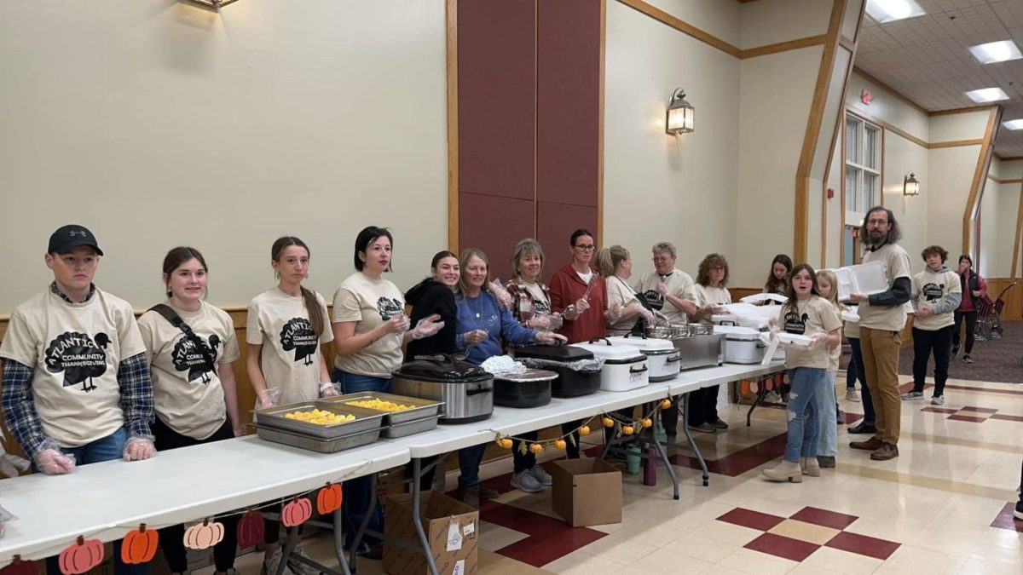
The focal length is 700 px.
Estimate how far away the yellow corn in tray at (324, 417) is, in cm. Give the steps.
Opposite edges: (286, 412), (350, 422)
Real size: about 21.7 cm
Size in pixels = sqrt((350 - 286)^2 + (422 - 412)^2) = 65 px
Distance from the camera = focal length * real size / size in pixels = 700 * 21.7 / 65 = 233.7 cm
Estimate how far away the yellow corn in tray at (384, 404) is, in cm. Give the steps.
Opposite edges: (345, 403), (415, 407)
Real size: about 25.9 cm
Size in pixels = sqrt((415 - 345)^2 + (407 - 403)^2) = 70 px
Distance from the camera = focal length * real size / size in pixels = 700 * 25.9 / 70 = 259.0 cm
